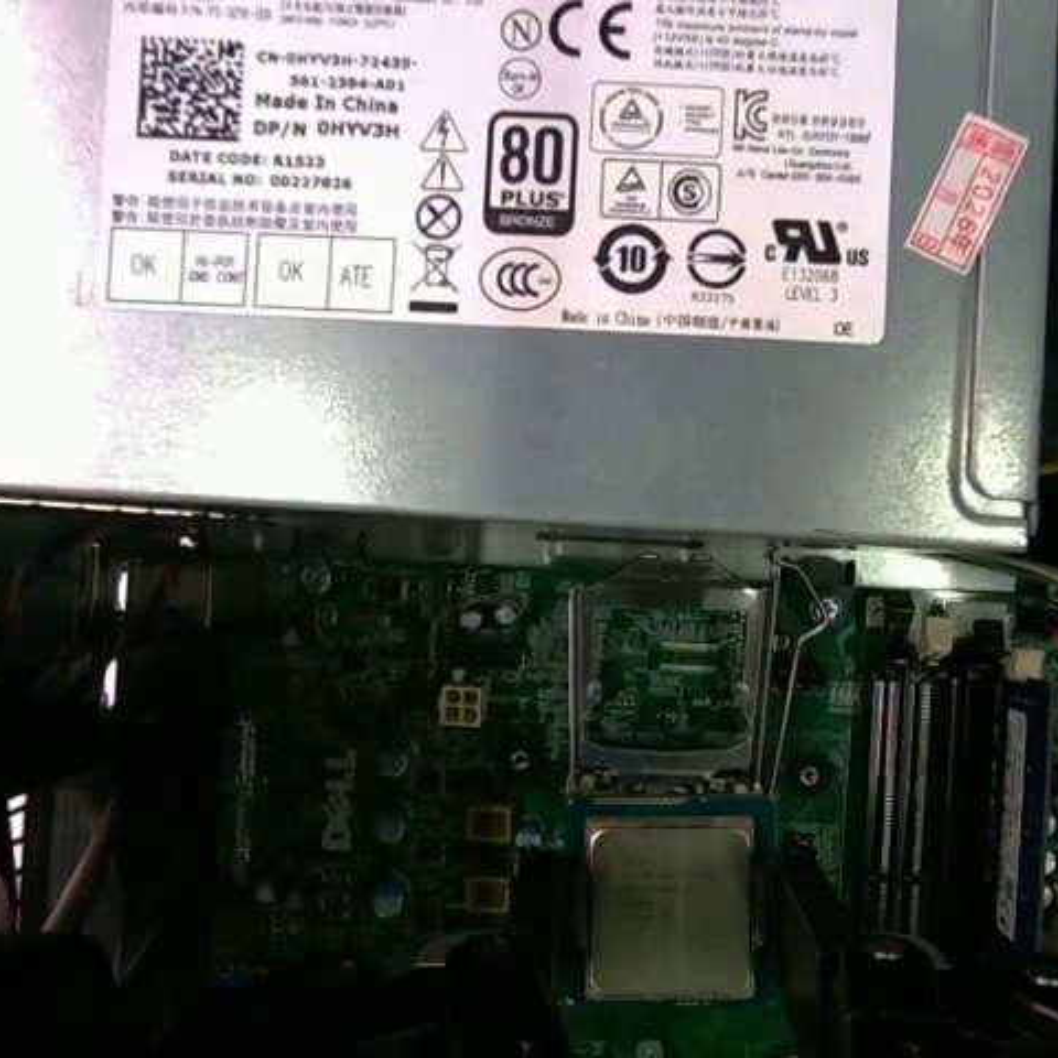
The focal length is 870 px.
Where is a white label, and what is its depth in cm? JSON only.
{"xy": [657, 166], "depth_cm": 8.5}
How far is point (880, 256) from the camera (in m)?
0.085
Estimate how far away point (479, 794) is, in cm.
22.5
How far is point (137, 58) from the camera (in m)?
0.085
